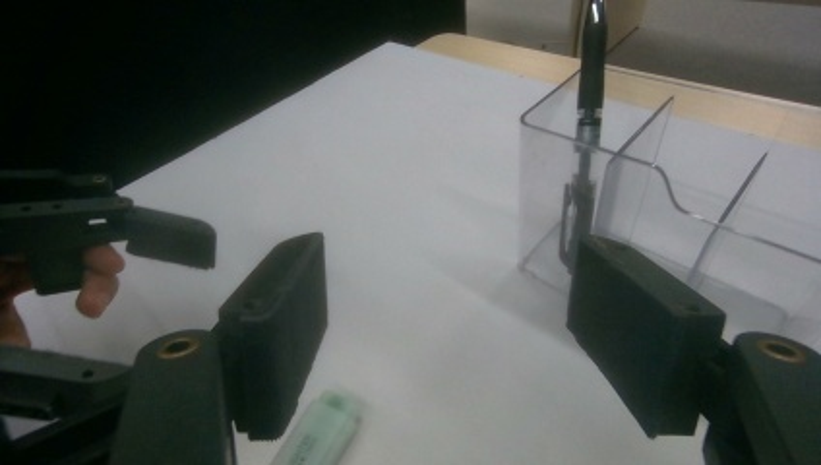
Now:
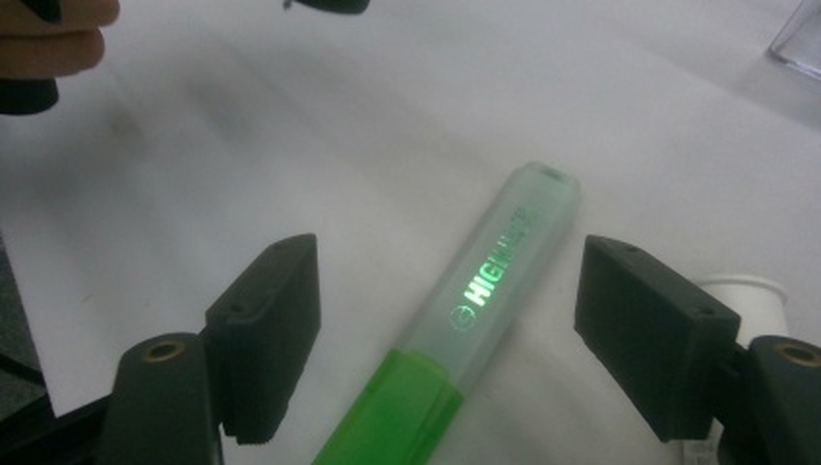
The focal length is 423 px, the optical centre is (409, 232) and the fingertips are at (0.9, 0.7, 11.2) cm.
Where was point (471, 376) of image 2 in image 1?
out of view
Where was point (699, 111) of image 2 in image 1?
[463, 321]
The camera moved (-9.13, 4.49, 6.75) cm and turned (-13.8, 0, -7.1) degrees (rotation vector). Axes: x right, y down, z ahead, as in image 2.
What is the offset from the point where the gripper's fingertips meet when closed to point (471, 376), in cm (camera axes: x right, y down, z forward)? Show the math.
Same point in image 1: out of view, so can't triangulate
Estimated depth ≈ 11.3 cm
Right of the camera = (x - centre x) * depth / focal length = (471 - 409) * 11.3 / 423 = 1.7 cm
Down from the camera = (y - centre y) * depth / focal length = (376 - 232) * 11.3 / 423 = 3.8 cm
From the fingertips = (right, down, depth) - fingertips = (1.7, 3.8, 11.3) - (0.9, 0.7, 11.2) = (0.8, 3.1, 0.1) cm
Between the fingers? no
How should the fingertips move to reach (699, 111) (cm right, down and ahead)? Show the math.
Same point in image 1: (463, 321)
Lens distortion: small
With the camera's turn undone = (463, 321) rotated by (13.8, 0, 7.1) degrees = (457, 224)
Parallax in x = 457 - 699 = -242 px
Pixels from centre = 457 - 409 = 48 px
Depth = (focal length * move right - pixels from centre * move ahead) / parallax = (423 * (-9.13) - 48 * 6.75) / (-242) = (-3861.99 - 324) / (-242) = -4185.99 / (-242) = 17.3 cm
Right of the camera = (x - centre x) * depth / focal length = (699 - 409) * 17.3 / 423 = 11.9 cm
Down from the camera = (y - centre y) * depth / focal length = (111 - 232) * 17.3 / 423 = -4.9 cm
From the fingertips = (right, down, depth) - fingertips = (11.9, -4.9, 17.3) - (0.9, 0.7, 11.2) = (11.0, -5.6, 6.1) cm
Between the fingers? no
